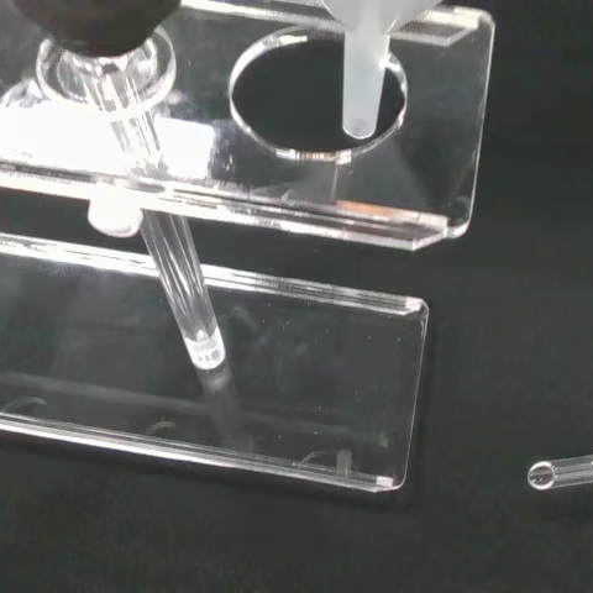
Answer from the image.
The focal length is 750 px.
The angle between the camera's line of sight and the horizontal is 61 deg.
